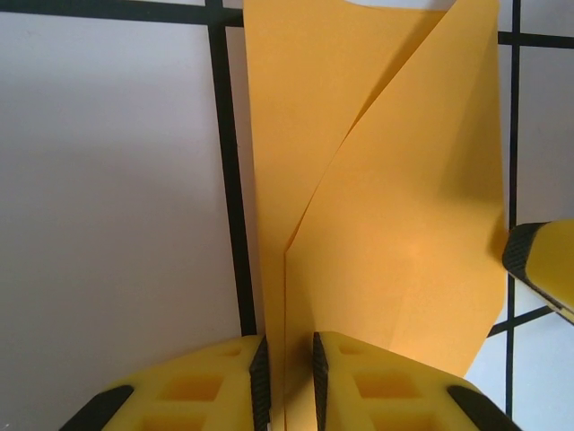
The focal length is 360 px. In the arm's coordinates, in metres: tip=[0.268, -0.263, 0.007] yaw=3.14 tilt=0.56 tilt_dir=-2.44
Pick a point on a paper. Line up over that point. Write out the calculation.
Paper: pixel (395, 206)
Where the gripper would land: (290, 346)
Gap right in the picture: about 0.033 m
Gap up in the picture: about 0.036 m
Picture right, in the arm's axes = (cos(yaw), sin(yaw)) = (cos(3.14), sin(3.14)) = (-1.000, 0.002)
Picture up, in the arm's axes = (-sin(yaw), cos(yaw)) = (-0.002, -1.000)
Move = gap right * picture right + gap up * picture up = 0.033 * (-1.000, 0.002) + 0.036 * (-0.002, -1.000) = (-0.033, -0.036) m
New position = tip + move = (0.268, -0.263) + (-0.033, -0.036) = (0.235, -0.299) m
Distance to move = sqrt((-0.033)^2 + (-0.036)^2) = 0.049 m
Lined up before moving (within 0.02 m)? 0.049 >= 0.02, so no
